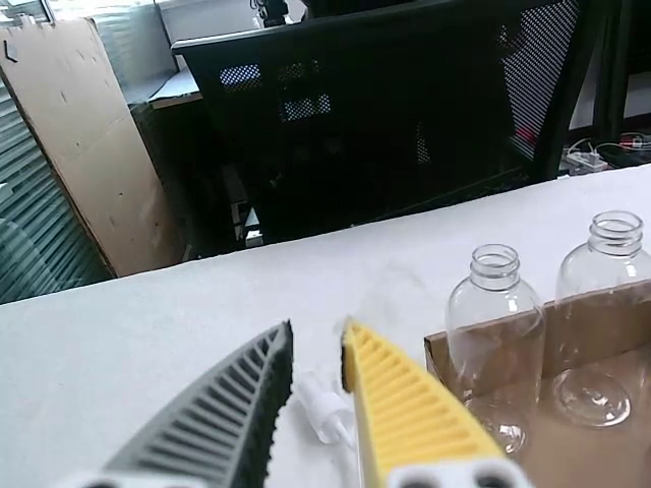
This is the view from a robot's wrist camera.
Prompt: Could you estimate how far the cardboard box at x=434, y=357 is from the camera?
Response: 24 centimetres

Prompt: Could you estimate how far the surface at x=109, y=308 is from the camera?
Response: 43 centimetres

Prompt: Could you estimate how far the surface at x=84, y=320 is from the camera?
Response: 42 centimetres

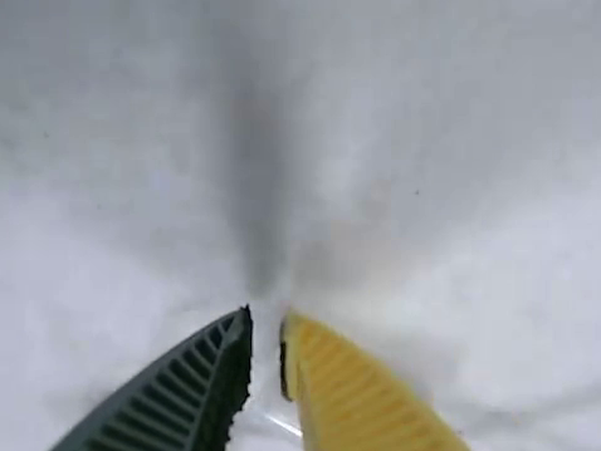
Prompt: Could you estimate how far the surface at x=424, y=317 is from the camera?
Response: 13 centimetres

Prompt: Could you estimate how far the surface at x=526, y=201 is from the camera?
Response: 11 centimetres

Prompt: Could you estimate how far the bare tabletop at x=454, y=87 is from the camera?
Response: 10 centimetres

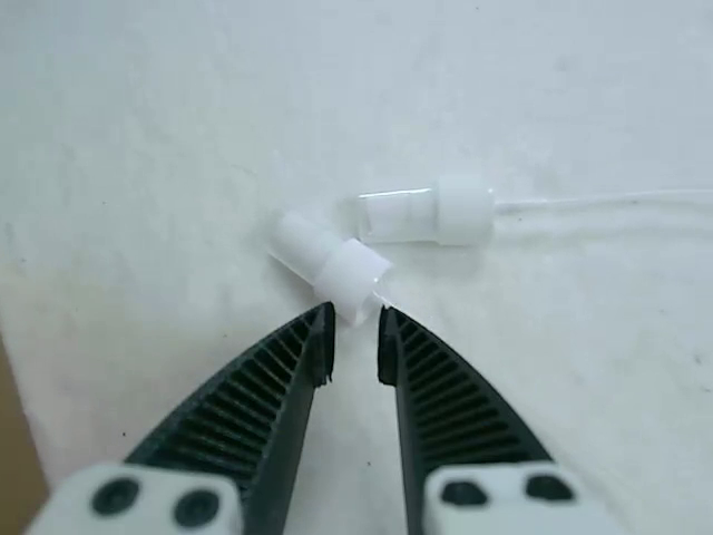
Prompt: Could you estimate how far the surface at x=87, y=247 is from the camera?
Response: 18 centimetres

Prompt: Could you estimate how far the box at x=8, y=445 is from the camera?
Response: 16 centimetres

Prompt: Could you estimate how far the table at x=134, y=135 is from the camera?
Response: 20 centimetres

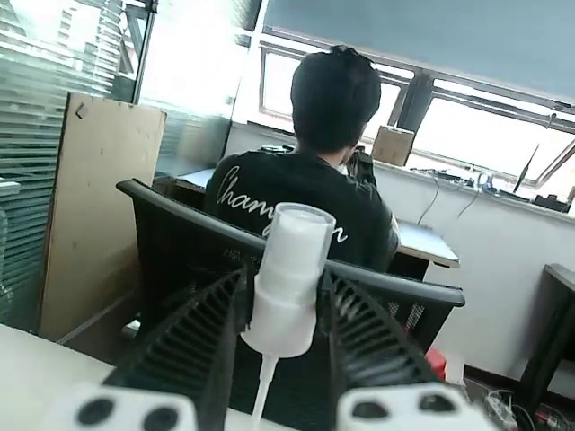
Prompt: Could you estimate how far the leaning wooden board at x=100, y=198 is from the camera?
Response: 115 centimetres

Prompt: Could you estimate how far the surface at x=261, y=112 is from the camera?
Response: 215 centimetres

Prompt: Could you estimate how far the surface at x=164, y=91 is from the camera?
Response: 132 centimetres

